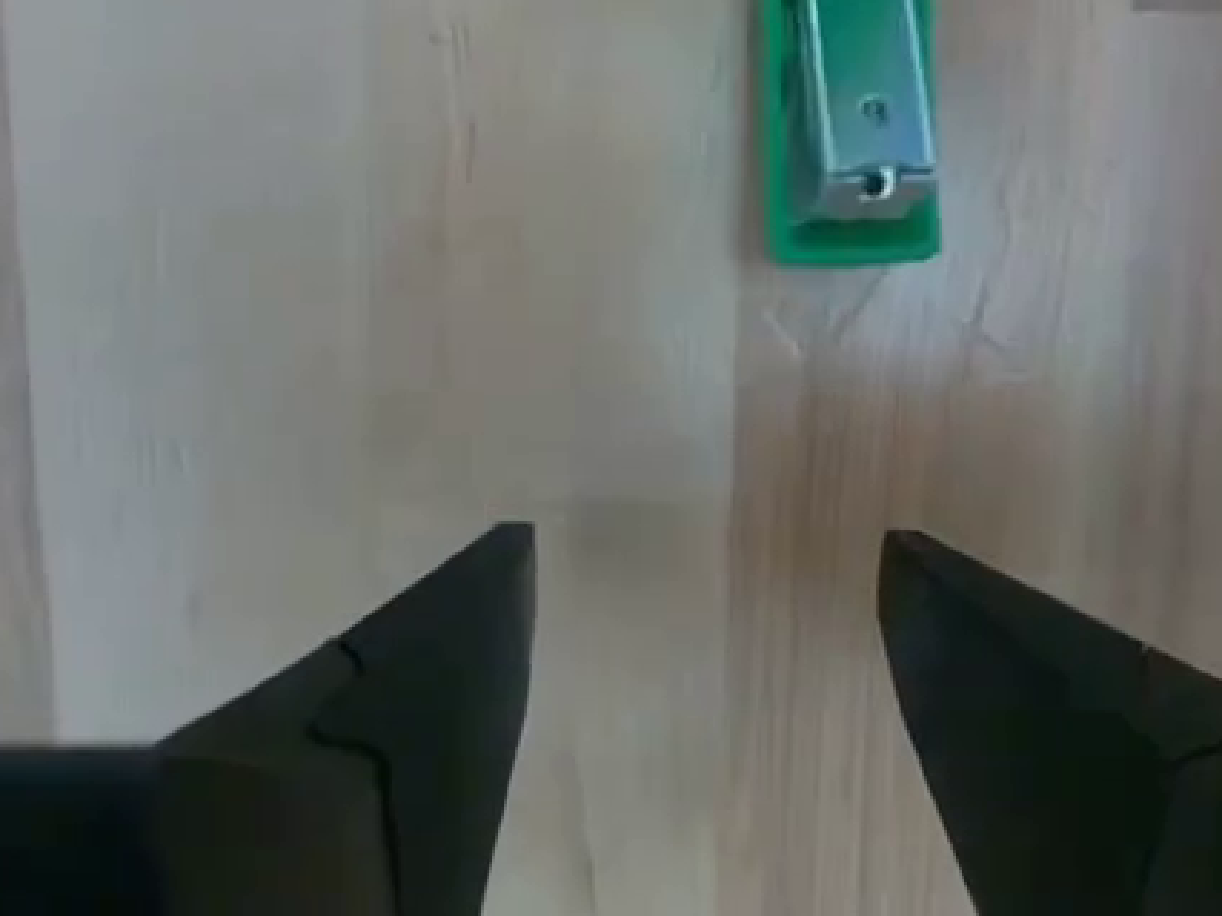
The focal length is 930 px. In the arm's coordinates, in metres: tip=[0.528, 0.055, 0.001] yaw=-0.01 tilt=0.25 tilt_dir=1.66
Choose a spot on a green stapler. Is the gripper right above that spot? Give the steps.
Green stapler: at (854, 81)
Going straight down, the gripper lands at: (707, 549)
Offset right in the image ≈ 0.012 m
Offset up in the image ≈ 0.052 m
Image right, in the arm's axes = (cos(yaw), sin(yaw)) = (cos(-0.01), sin(-0.01)) = (1.000, -0.010)
Image up, in the arm's axes = (-sin(yaw), cos(yaw)) = (0.010, 1.000)
Move = offset right · image right + offset up · image up = 0.012 · (1.000, -0.010) + 0.052 · (0.010, 1.000) = (0.013, 0.052) m
Goal = tip + move = (0.528, 0.055) + (0.013, 0.052) = (0.541, 0.107) m
Distance to move = √(0.013² + 0.052²) = 0.054 m
Lined up (within 0.02 m)? 0.054 ≥ 0.02, so no
